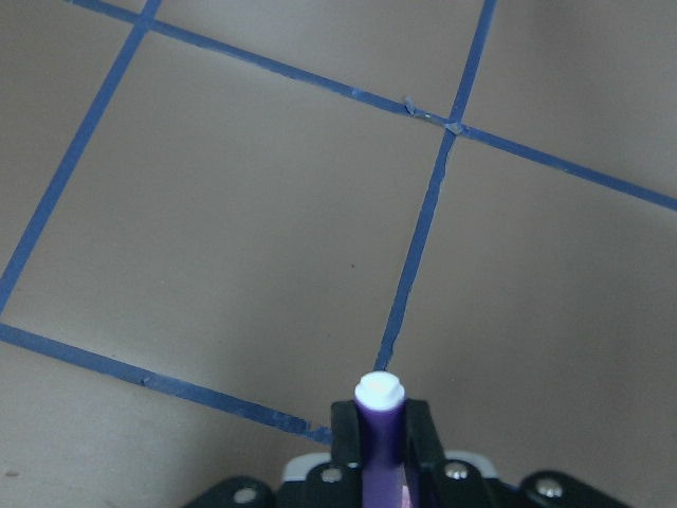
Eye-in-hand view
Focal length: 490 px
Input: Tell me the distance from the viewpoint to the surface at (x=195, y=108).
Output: 355 mm
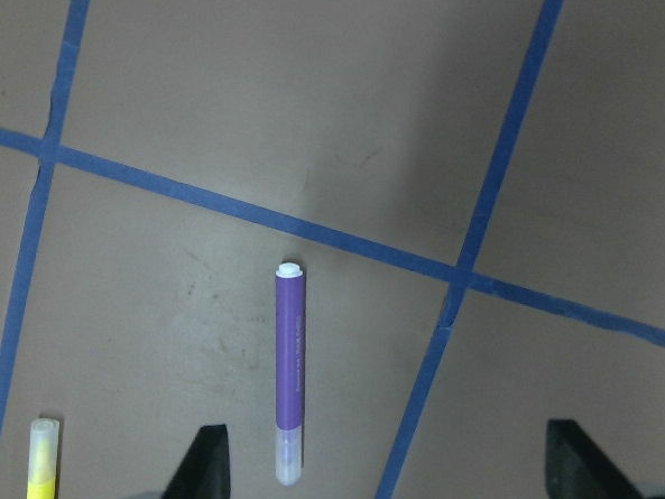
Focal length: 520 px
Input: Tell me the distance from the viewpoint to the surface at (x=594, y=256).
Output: 294 mm
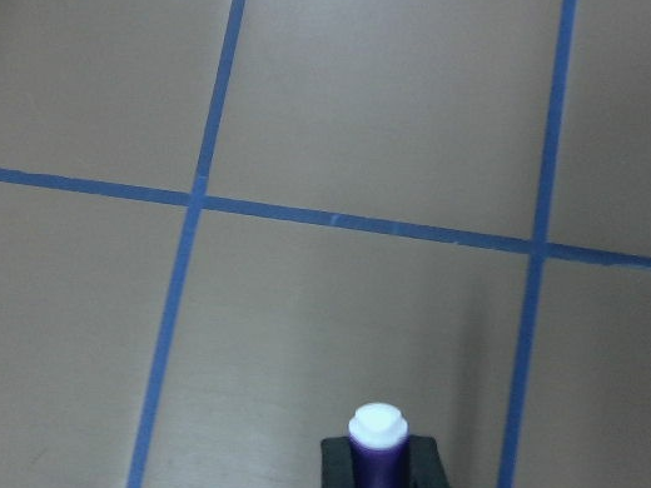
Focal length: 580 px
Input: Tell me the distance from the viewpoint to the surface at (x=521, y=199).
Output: 402 mm
